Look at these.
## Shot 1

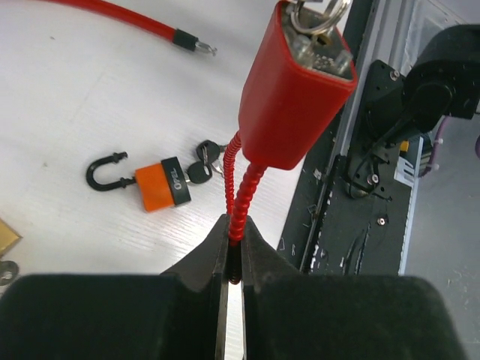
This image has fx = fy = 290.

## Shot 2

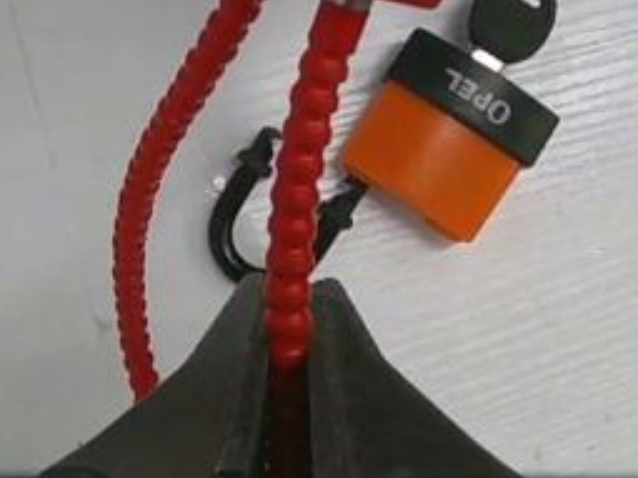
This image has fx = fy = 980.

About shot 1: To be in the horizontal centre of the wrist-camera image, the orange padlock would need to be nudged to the right.
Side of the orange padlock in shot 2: right.
